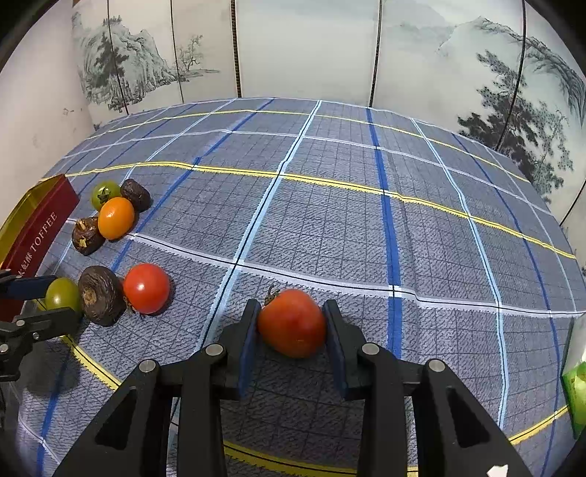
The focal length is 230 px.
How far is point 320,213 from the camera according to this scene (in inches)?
7.12

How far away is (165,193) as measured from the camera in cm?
20.4

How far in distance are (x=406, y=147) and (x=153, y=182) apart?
1.113 ft

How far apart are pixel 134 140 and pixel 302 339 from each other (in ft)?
1.53

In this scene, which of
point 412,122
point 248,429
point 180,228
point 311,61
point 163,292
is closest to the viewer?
point 248,429

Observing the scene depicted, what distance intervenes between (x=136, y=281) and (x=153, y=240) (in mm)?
63

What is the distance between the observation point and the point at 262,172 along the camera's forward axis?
8.76 inches

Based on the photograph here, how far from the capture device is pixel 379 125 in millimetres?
340

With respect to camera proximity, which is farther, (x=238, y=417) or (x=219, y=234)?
(x=219, y=234)

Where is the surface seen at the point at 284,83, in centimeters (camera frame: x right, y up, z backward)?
(-2.9, 56.6, -68.5)

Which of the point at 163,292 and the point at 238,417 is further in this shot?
the point at 163,292

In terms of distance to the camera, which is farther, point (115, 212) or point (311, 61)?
point (311, 61)

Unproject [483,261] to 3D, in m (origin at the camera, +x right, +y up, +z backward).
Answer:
(0.168, -0.018, -0.148)

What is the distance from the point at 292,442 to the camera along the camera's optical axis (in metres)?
0.08

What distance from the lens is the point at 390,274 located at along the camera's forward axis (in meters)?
0.14

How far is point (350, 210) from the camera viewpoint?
0.607 ft

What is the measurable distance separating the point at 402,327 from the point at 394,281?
0.108 feet

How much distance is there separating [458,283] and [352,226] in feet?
0.32

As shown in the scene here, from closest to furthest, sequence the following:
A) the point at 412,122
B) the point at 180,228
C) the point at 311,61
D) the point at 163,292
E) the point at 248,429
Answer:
the point at 248,429 < the point at 163,292 < the point at 180,228 < the point at 412,122 < the point at 311,61

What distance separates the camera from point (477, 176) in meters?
0.25

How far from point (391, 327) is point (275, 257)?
87 millimetres

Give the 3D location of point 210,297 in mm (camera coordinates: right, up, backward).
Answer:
(-51, -36, -130)

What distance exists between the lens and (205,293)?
13.2cm
